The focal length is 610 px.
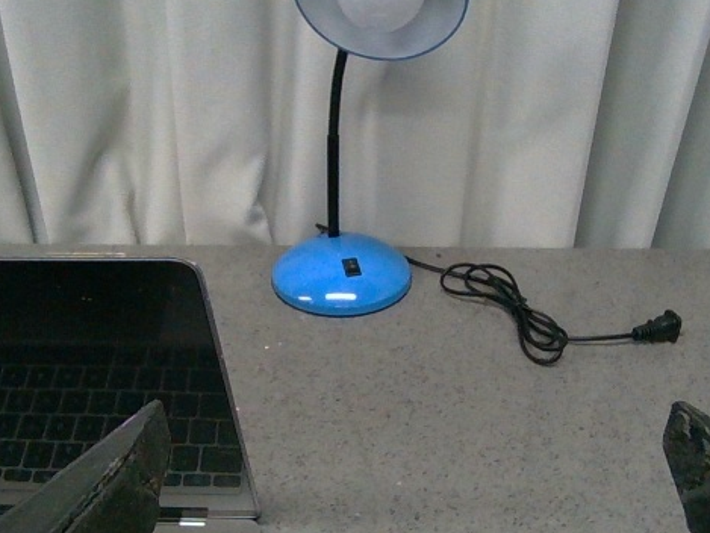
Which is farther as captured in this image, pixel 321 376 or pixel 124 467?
pixel 321 376

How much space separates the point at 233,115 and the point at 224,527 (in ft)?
1.283

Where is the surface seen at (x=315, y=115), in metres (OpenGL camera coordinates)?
(-0.039, 0.151, -0.608)

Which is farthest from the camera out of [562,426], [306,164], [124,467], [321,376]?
[306,164]

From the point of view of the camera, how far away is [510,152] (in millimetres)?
639

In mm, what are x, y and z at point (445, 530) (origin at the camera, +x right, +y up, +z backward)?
(55, -160, -360)

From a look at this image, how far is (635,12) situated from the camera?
581 millimetres

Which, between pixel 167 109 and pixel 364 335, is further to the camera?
pixel 167 109

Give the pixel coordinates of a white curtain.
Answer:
(99,61)

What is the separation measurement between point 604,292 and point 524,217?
12.6cm

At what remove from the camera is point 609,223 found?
0.682 meters

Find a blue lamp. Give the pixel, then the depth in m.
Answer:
[348, 274], 0.568 m

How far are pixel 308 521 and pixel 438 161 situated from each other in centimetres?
39.6

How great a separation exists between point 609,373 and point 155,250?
1.568ft

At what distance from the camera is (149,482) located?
3.51 inches

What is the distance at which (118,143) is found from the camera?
0.656 meters

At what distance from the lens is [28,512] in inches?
2.80

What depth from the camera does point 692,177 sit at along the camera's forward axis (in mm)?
668

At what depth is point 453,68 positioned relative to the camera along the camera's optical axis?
59.1 centimetres
